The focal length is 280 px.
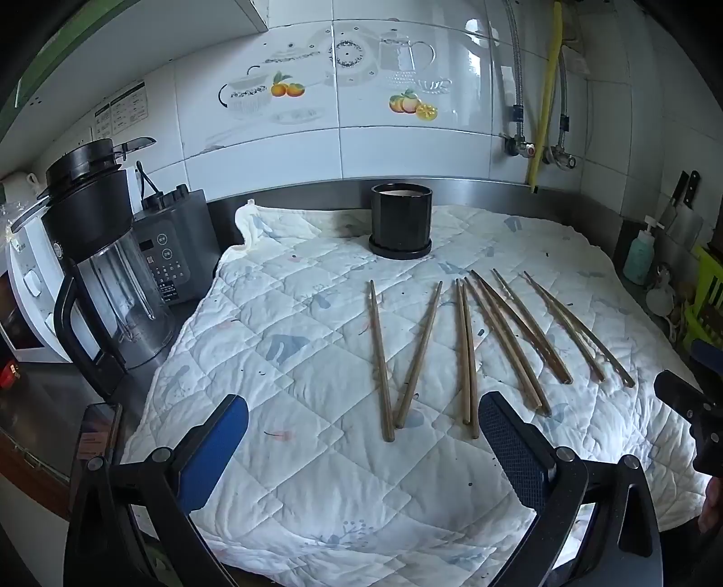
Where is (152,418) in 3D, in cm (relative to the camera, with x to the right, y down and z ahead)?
(-22.3, 11.2, 21.8)

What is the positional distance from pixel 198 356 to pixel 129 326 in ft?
0.41

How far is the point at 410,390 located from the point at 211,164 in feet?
1.84

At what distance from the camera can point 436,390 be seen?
24.9 cm

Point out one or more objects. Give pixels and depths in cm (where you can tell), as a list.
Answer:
- white quilted cloth [294,474]: 18.9 cm
- blender [97,271]
- dark appliance [174,253]: 34.6 cm
- black cylindrical holder [401,221]: 42.9 cm

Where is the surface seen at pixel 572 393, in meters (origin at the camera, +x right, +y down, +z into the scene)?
(0.221, 0.084, 0.221)

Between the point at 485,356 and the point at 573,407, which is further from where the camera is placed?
the point at 485,356

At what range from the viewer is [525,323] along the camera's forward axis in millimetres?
315

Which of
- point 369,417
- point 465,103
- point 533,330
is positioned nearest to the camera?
point 369,417

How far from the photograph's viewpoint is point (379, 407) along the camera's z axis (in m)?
0.24

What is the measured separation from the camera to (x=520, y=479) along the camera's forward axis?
0.07 meters

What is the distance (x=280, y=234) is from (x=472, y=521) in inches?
21.63

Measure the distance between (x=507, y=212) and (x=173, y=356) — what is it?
2.311 ft

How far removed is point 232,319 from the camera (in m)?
0.34

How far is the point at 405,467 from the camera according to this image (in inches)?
7.54

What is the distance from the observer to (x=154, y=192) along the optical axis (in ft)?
1.49

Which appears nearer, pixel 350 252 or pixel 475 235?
pixel 350 252

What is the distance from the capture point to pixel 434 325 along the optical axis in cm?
32.4
